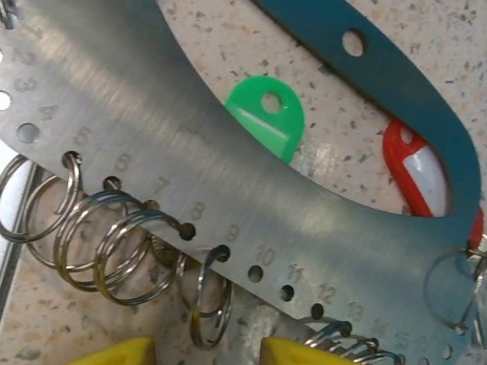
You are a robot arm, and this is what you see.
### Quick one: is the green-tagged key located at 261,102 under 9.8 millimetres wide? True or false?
false

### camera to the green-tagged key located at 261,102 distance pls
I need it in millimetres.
about 107 millimetres

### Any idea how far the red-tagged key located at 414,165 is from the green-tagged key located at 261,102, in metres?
about 0.053 metres

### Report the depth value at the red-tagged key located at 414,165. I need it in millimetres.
about 123 millimetres

